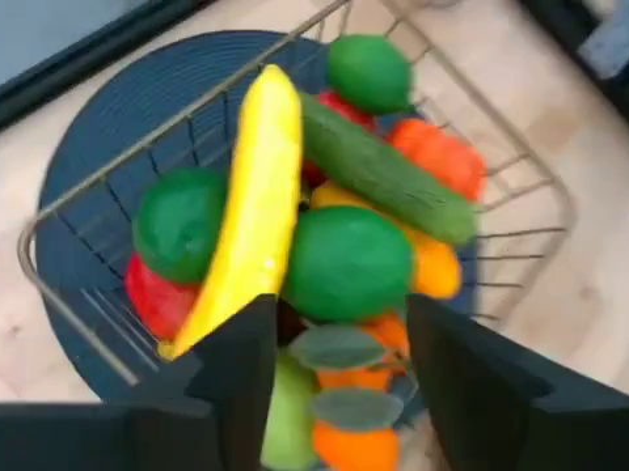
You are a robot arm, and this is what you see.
The banana at (254, 196) sits 20.8 centimeters from the camera.
The surface at (100, 258) has a depth from the camera of 30.8 centimeters.
The distance separating the banana at (254, 196) and the surface at (287, 140) is roughly 3.9 centimeters.
The distance from the camera to the surface at (241, 219) is 20.6 centimeters.
Measured from the camera, the closer of the surface at (604, 161) and the surface at (287, 140) is the surface at (287, 140).
The camera sees the surface at (254, 172) at a depth of 21.2 centimeters.
